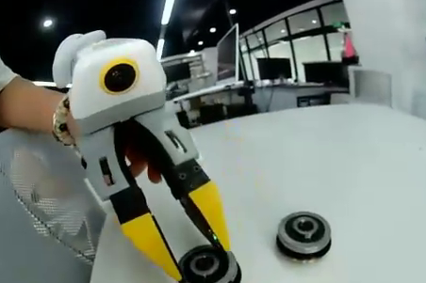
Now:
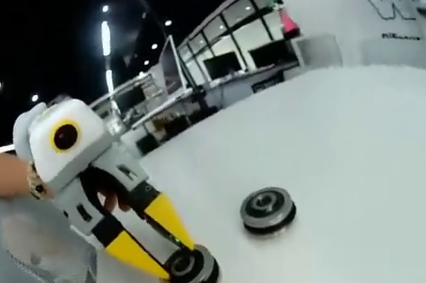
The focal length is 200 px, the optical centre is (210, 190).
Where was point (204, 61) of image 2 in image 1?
[258, 59]
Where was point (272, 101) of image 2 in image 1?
[320, 121]
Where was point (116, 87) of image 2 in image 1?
[164, 57]
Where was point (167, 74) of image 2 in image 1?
[221, 60]
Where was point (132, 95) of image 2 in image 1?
[177, 69]
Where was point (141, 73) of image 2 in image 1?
[192, 52]
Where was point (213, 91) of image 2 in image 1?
[261, 91]
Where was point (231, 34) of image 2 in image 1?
[290, 41]
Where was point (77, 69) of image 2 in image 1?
[132, 29]
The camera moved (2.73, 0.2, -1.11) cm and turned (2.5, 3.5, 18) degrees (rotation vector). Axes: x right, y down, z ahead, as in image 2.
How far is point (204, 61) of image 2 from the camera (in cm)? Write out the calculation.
In image 1: (258, 59)
Lens distortion: too large to triangulate
Depth by eye ≈ 233.0 cm
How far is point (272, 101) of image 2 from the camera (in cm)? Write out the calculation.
In image 1: (320, 121)
Lens distortion: too large to triangulate
Depth by eye ≈ 50.2 cm
